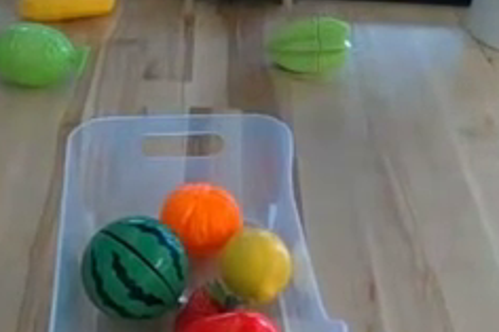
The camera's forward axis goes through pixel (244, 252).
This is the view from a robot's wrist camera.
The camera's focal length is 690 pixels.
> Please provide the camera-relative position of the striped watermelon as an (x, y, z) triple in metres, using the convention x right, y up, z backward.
-0.067, -0.002, -0.388
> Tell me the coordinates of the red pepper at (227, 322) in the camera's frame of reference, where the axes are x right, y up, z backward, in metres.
-0.013, -0.038, -0.374
